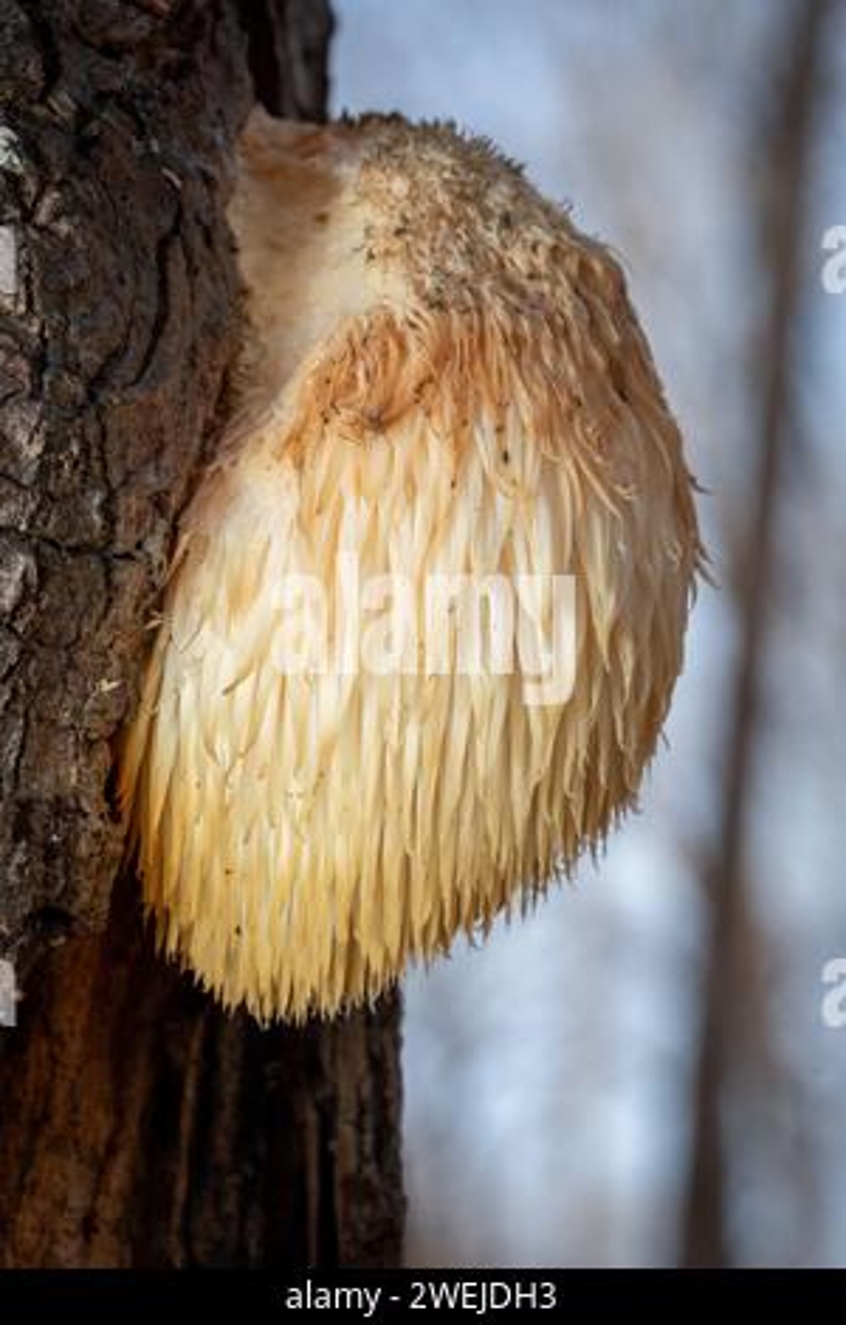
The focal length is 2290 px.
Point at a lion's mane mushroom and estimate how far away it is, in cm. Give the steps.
Pixel: (410, 477)
Edge pixels: (325, 1010), (477, 148)
Span in the image = sqrt((477 - 325)**2 + (1010 - 148)**2) = 875 px
Real span ~ 19.0 cm
Distance from the camera = focal length * real span / span in the image = 2290 * 19.0 / 875 = 49.7 cm
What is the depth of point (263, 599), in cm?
48.4
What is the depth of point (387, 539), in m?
0.483
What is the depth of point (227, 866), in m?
0.495
